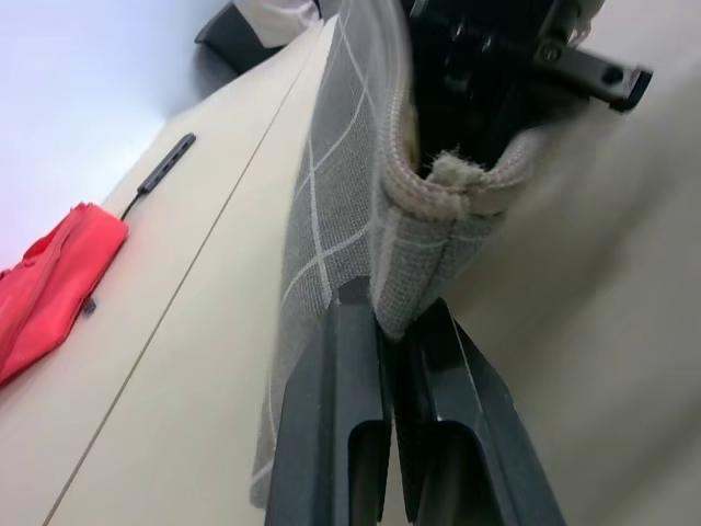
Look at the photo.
[request] distance from camera to the point at 125,409?
[reply] 25.0 centimeters.
[request] distance from camera to the point at 665,221?
[reply] 13.7 centimeters.
[request] distance from camera to the point at 38,350?
[reply] 37.9 centimeters.
[request] distance from camera to the point at 92,414?
[reply] 26.6 centimeters.
[request] distance from camera to the point at 347,343?
[reply] 6.5 centimeters.
[request] distance from camera to the point at 325,294?
[reply] 11.3 centimeters.
[request] Give the 3D distance separating the point at 325,294 and the point at 92,414.
[reply] 23.3 centimeters.
[request] Depth to the point at 81,486, please.
[reply] 22.6 centimeters.
